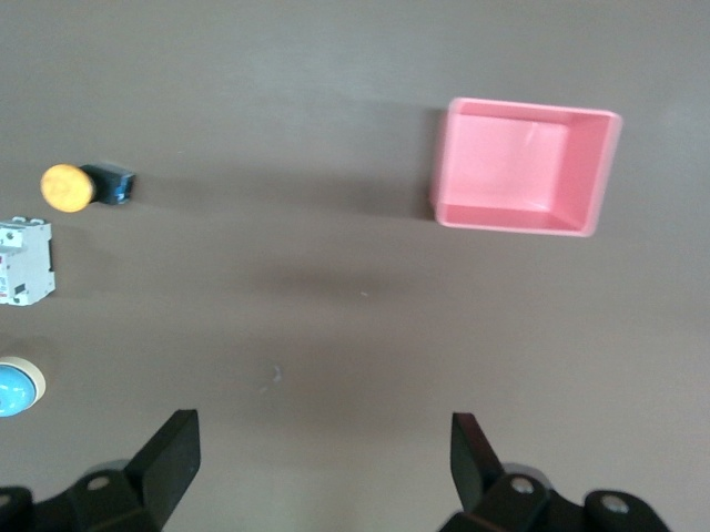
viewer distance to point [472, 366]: 51 cm
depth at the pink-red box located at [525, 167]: 44 cm
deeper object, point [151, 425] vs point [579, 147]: point [151, 425]
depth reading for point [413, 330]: 49 cm
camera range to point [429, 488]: 56 cm
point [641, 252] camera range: 48 cm
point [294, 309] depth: 48 cm
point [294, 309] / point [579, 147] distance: 33 cm
